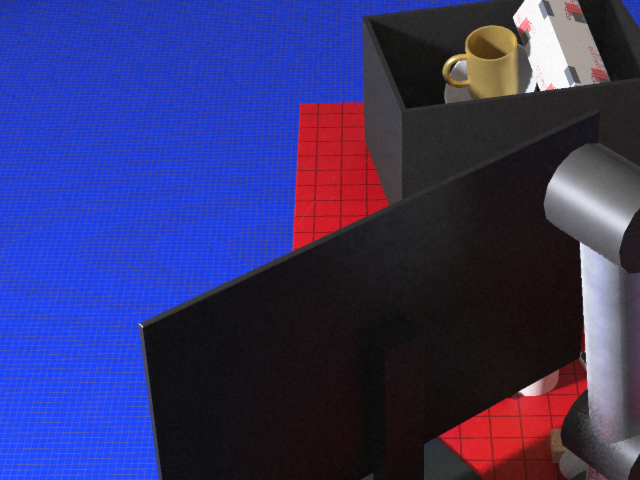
1. What is the depth value of the mug @ (488, 63)? No need to be exact.
Approximately 2.4 meters
2. Which one is less deep in the scene, the box @ (559, 44) or the surface at (351, 97)?
The box @ (559, 44)
3. For this image, is the camera closer to the surface at (538, 378) or not, when compared with the surface at (435, 90)? Return a boolean.
True
4. From the surface at (435, 90), how far is the mug @ (488, 63)? No need to be exact.
Approximately 0.2 meters
